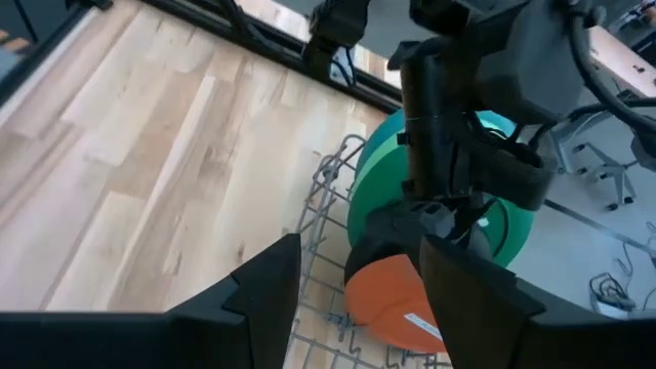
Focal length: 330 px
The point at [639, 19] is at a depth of two hundred sixty centimetres.
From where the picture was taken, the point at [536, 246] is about two hundred nineteen centimetres away.
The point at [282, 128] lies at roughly fifty-seven centimetres from the camera.
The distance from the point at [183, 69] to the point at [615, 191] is three hundred eighty-nine centimetres.
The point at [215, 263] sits forty-two centimetres from the camera.
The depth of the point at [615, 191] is three hundred nine centimetres.
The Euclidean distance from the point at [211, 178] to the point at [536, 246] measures two hundred thirty-five centimetres.
